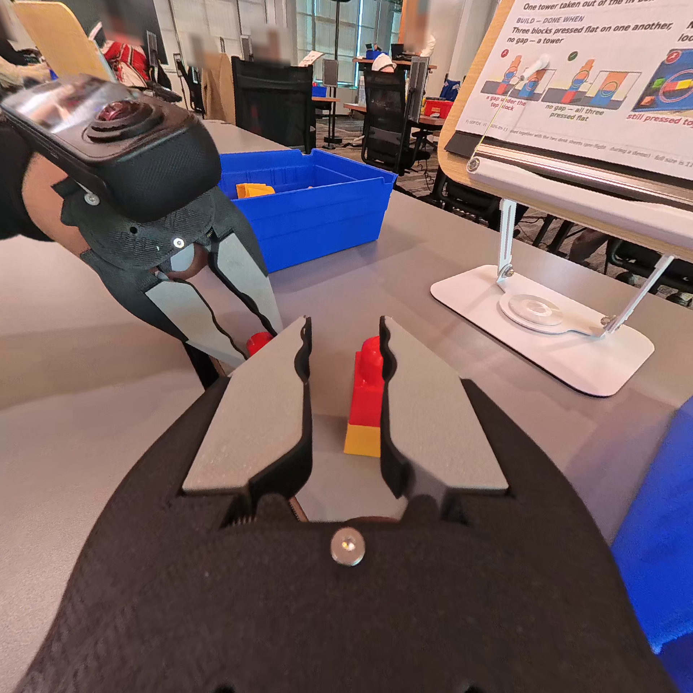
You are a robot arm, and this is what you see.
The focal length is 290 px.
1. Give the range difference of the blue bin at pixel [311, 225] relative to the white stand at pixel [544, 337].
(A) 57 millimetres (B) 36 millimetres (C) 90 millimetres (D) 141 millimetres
A
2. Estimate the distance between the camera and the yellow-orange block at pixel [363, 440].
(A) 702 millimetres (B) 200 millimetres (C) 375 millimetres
B
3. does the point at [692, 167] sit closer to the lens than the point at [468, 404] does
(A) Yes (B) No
B
